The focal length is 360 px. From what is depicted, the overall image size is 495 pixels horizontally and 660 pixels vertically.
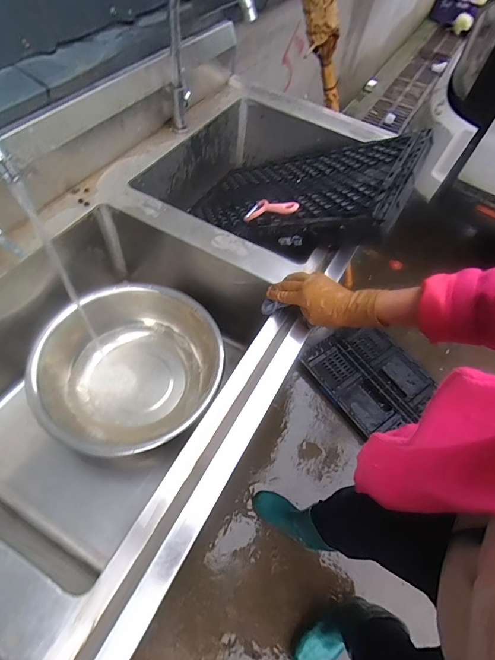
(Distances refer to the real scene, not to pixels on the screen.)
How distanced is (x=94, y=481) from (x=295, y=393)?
2.667 ft

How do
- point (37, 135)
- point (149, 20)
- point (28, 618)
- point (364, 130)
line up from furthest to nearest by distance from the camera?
point (364, 130), point (149, 20), point (37, 135), point (28, 618)

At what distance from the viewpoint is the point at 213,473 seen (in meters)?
1.154

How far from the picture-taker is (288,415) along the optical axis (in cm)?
130.2

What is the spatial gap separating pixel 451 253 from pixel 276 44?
1.049m

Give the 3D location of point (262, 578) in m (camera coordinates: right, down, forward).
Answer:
(0.041, 0.700, 1.018)

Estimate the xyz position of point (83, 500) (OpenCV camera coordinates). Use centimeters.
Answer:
(-29.2, 30.4, 64.5)

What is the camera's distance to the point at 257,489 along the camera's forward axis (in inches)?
45.85

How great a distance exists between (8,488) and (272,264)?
0.609 m

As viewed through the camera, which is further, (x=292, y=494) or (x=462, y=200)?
(x=462, y=200)

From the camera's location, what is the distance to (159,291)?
747mm

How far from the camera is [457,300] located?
42.3cm

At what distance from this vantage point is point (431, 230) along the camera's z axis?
1.458 meters

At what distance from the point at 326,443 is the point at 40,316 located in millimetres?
968

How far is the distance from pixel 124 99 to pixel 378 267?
1.366 meters

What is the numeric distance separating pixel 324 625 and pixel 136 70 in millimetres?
1359

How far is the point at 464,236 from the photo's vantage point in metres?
1.443

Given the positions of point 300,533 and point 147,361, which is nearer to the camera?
point 147,361

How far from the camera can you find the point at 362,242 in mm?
662

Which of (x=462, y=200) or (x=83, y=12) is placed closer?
(x=83, y=12)

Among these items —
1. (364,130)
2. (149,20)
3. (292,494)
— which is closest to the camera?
(149,20)

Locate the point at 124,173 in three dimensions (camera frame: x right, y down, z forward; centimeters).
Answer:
(-26.0, -33.0, 76.6)

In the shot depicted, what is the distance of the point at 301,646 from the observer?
0.912 meters
